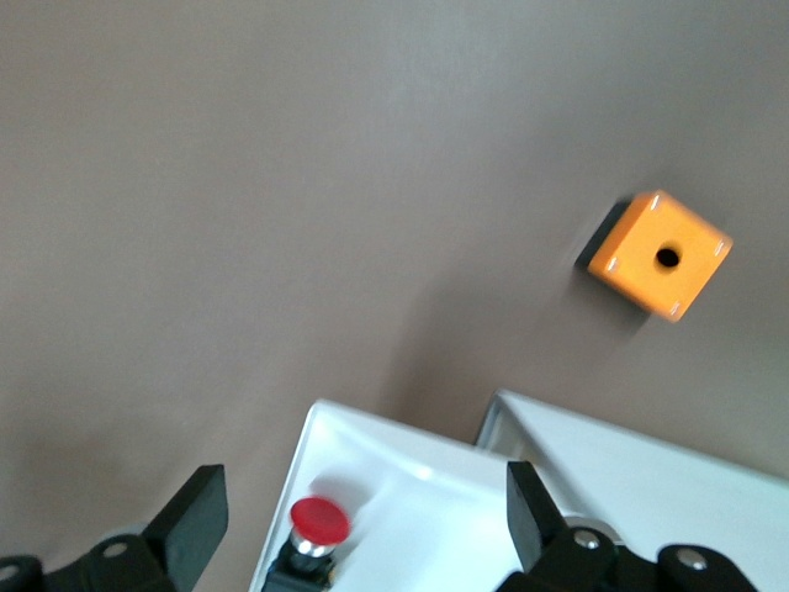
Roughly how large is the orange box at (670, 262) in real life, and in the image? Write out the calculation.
Physical size ≈ 8.4 cm
Edge pixels: (615, 223), (703, 285)
Apparent size = √((703 - 615)² + (285 - 223)²) = 108 px
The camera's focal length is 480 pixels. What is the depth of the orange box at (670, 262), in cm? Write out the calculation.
Distance = focal length × physical size / apparent size = 480 × 8.4 / 108 = 37.3 cm
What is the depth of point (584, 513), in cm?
25.5
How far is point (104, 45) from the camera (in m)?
0.40
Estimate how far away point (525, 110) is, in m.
0.42
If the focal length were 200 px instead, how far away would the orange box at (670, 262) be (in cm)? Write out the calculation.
Distance = focal length × physical size / apparent size = 200 × 8.4 / 108 = 15.6 cm
